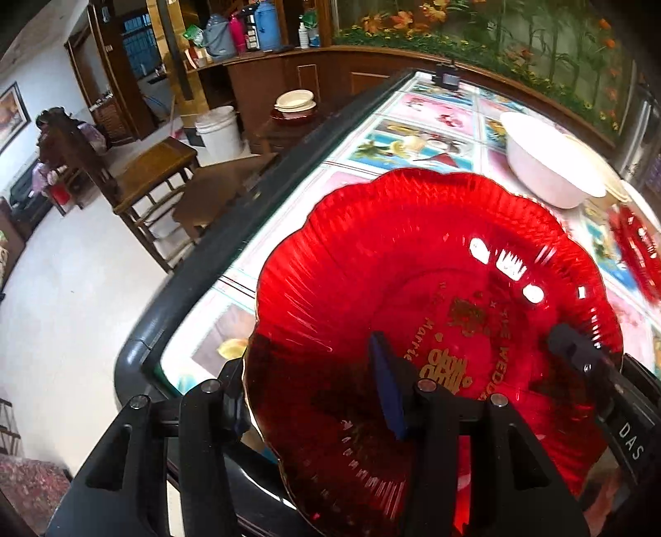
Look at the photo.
the point at <276, 95> z-depth: 1.196 m
depth of the point at <130, 153>: 2.357 m
front-most of the point at <400, 354>, the point at <445, 400>: The point at <445, 400>
depth reading for the point at <381, 465>: 0.084 m
the point at <243, 343> camera depth: 0.135 m
